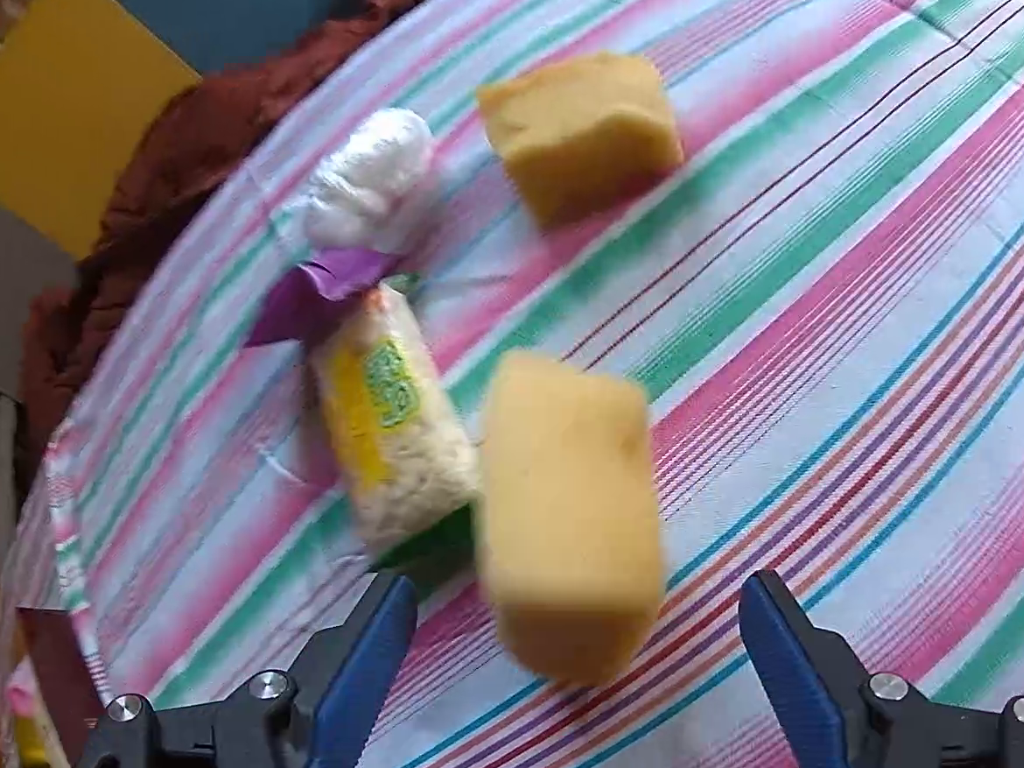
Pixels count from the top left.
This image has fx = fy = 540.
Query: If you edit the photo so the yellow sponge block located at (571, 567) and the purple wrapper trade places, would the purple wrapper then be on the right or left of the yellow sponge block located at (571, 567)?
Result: Right.
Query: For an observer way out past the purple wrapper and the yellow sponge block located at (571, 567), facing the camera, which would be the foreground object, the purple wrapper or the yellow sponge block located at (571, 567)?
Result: The purple wrapper.
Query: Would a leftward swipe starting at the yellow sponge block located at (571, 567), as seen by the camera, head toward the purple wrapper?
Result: Yes.
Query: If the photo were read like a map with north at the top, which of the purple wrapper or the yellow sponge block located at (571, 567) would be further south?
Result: The yellow sponge block.
